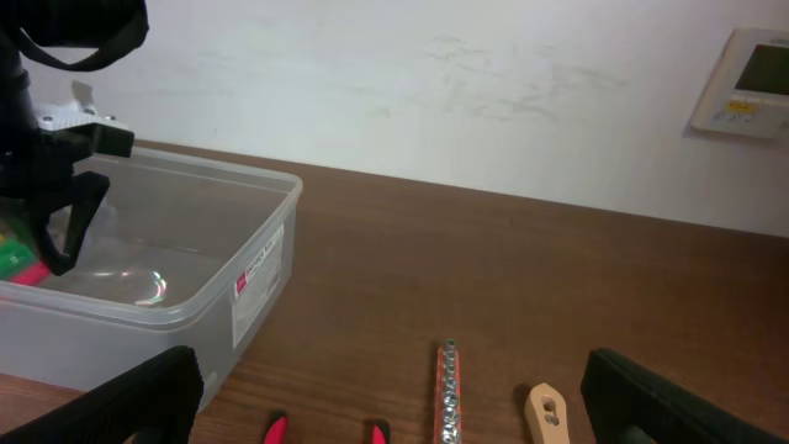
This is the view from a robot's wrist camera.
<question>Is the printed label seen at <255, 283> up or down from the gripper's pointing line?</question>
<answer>down</answer>
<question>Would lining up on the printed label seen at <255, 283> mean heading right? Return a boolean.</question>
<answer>false</answer>
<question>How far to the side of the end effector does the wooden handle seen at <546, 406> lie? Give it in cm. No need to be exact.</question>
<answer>11 cm to the right</answer>
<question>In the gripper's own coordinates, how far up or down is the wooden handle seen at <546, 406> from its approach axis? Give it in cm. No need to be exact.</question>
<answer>17 cm down</answer>
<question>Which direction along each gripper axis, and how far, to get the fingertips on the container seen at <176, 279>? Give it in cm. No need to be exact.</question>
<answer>20 cm to the left, 13 cm down, 24 cm forward</answer>
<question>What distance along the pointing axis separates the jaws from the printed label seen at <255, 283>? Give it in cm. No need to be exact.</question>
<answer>16 cm</answer>
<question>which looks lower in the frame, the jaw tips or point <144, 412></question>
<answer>point <144, 412></answer>
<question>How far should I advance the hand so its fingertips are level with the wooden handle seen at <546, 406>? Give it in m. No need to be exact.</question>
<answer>0.13 m</answer>
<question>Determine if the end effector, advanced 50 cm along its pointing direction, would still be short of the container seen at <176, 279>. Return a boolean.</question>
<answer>false</answer>
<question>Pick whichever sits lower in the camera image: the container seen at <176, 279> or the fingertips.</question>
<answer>the fingertips</answer>
